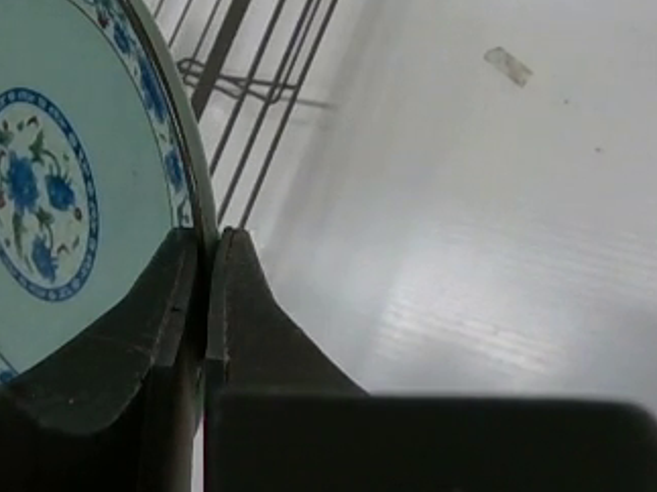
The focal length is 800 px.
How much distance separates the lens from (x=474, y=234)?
0.40m

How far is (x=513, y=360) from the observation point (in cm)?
37.0

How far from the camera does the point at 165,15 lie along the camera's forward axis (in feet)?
1.94

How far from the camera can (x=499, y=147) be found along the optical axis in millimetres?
403

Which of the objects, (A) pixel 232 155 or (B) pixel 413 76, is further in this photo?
(A) pixel 232 155

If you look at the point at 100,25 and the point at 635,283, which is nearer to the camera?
the point at 100,25

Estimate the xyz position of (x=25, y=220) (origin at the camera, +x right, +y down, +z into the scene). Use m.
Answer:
(-0.074, -0.006, 0.189)

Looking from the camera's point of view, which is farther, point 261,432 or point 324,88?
point 324,88

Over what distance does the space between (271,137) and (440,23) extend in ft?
0.40

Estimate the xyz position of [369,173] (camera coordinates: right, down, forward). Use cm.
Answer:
(2.2, -4.0, 44.3)

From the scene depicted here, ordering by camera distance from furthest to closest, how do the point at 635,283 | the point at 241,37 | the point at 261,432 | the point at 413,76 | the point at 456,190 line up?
the point at 241,37, the point at 413,76, the point at 456,190, the point at 635,283, the point at 261,432

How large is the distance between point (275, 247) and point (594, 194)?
0.583ft

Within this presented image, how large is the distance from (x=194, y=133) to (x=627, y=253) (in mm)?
259

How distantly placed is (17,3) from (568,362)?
0.27 metres

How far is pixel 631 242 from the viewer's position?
35.6cm

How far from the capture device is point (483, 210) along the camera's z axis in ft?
1.31

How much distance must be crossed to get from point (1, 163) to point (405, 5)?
0.33m

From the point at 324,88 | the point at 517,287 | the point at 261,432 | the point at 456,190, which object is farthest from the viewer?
the point at 324,88

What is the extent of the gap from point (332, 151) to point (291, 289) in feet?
0.27

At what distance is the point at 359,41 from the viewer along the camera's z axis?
1.556 ft

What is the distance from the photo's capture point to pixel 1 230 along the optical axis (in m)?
0.20

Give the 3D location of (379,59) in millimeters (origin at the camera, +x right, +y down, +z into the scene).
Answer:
(29, -109, 462)

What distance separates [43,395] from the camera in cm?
7.2
